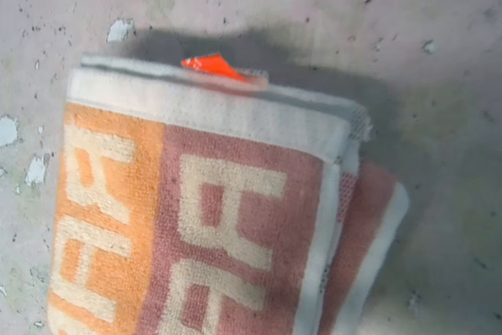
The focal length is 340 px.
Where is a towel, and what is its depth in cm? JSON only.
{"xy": [225, 226], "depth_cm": 12.7}
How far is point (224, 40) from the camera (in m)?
0.157
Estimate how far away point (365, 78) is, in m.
0.134
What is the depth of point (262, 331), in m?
0.125
